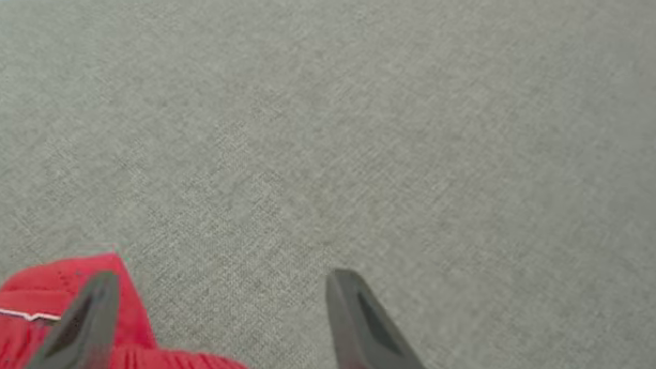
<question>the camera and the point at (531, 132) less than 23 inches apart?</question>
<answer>Yes</answer>
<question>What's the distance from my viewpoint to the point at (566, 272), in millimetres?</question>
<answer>197</answer>
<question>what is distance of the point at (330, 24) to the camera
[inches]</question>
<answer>10.4</answer>
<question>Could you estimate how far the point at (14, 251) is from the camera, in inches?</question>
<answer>6.7</answer>
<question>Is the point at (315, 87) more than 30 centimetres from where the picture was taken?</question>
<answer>No</answer>
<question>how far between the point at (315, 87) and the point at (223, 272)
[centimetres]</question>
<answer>9.8</answer>
